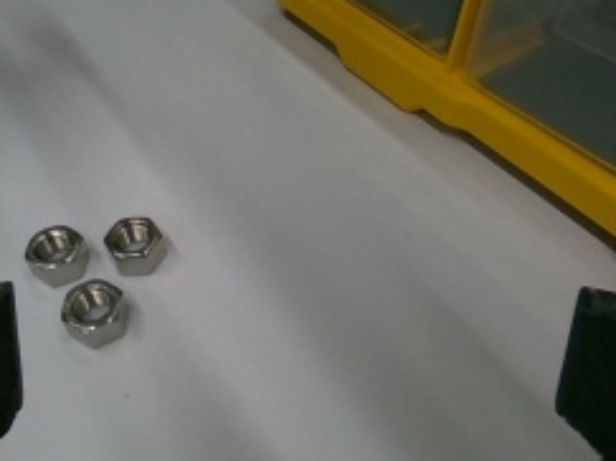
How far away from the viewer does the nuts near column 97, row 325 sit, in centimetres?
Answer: 18.3 centimetres.
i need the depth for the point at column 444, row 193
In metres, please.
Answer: 0.251 metres.
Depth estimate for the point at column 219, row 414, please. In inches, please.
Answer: 7.0 inches.
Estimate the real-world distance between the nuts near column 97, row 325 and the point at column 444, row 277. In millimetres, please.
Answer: 131 millimetres.
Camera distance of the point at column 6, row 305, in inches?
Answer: 3.0 inches.
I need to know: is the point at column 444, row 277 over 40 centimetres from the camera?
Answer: No.
